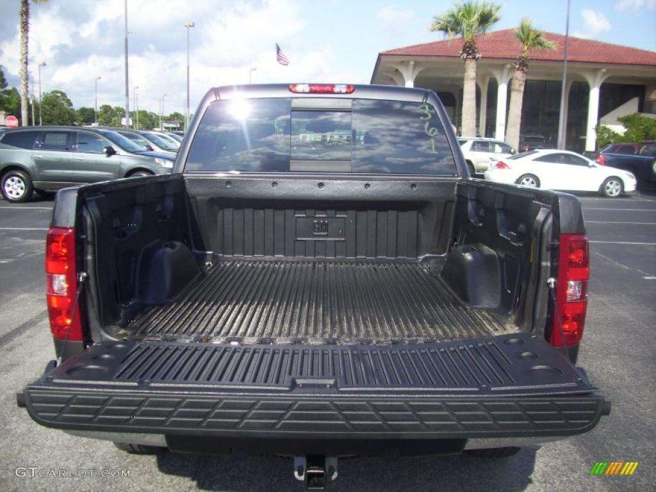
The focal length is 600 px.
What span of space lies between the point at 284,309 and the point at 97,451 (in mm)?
1384

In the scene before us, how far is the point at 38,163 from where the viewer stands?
15109 mm

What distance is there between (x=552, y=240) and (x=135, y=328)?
1960 millimetres

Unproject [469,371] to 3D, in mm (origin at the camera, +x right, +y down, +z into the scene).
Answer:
(567, 501, 2391)

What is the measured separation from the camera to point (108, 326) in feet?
9.04

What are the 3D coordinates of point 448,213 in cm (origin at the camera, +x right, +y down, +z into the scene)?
(81, -22, 399)

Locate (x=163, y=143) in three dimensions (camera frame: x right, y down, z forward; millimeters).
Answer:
(-5847, -3659, 21281)

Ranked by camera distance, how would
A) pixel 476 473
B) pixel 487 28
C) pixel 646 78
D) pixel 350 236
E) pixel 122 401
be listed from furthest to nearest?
pixel 646 78 > pixel 487 28 > pixel 350 236 > pixel 476 473 > pixel 122 401

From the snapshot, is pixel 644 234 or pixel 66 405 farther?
pixel 644 234

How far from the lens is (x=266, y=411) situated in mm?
2121

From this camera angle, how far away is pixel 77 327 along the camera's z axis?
8.62ft

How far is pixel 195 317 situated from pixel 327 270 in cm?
109

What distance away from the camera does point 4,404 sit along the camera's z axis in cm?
399

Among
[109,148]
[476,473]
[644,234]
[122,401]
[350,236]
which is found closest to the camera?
[122,401]

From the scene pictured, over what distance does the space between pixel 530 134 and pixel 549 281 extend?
38.8 meters

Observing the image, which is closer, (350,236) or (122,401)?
(122,401)

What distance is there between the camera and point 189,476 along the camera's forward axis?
3.18m

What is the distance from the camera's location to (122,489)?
306cm

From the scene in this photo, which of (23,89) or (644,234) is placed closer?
(644,234)

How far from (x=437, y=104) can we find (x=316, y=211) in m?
1.11

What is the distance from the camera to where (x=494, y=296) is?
127 inches

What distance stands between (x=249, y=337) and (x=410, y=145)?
1.94 m

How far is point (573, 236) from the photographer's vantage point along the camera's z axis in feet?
8.39
